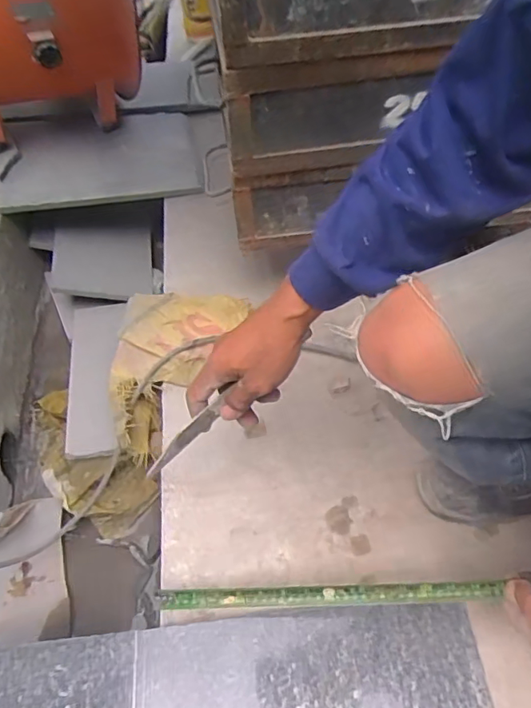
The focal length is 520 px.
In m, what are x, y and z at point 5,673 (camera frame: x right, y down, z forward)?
(-0.293, 0.361, 0.589)

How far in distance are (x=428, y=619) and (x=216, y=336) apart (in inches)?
18.99

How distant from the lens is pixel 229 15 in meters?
0.500

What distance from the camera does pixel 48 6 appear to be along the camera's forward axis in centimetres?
90.5

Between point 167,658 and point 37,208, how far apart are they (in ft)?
2.722

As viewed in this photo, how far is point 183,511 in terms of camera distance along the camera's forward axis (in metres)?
0.706

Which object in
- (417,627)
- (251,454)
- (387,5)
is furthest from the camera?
(251,454)

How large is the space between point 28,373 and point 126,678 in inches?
24.44

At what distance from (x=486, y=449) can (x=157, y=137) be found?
3.238 ft

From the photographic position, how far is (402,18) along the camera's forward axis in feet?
1.707

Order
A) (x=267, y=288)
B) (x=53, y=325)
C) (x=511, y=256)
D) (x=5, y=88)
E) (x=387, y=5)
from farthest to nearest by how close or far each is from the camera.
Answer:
(x=53, y=325), (x=5, y=88), (x=267, y=288), (x=387, y=5), (x=511, y=256)

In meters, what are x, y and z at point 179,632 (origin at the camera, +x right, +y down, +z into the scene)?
(-0.100, 0.324, 0.606)

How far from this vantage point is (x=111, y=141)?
110.5 cm

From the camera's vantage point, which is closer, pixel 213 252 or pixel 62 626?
pixel 62 626

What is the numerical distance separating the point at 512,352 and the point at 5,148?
41.42 inches

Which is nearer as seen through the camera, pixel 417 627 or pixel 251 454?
pixel 417 627

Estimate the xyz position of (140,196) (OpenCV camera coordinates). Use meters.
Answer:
(-0.251, -0.317, 1.046)

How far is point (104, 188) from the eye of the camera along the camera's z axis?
1029 millimetres

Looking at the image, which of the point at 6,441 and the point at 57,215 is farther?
the point at 57,215

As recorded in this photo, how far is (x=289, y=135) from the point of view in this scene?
62.0 cm

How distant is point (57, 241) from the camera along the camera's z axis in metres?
1.104

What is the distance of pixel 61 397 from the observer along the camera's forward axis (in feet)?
3.232

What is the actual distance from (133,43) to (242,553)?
1010 mm
